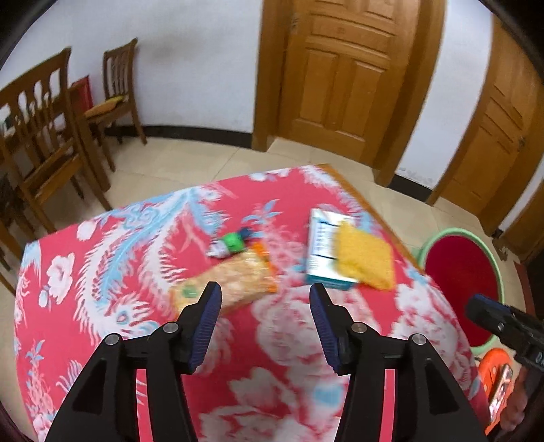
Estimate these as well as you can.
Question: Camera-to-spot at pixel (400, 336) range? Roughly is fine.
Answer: 6 inches

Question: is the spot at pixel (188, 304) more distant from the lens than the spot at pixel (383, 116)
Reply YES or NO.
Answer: NO

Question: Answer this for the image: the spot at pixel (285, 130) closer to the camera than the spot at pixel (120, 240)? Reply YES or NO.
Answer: NO

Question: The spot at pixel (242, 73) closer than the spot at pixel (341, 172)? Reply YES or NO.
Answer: YES

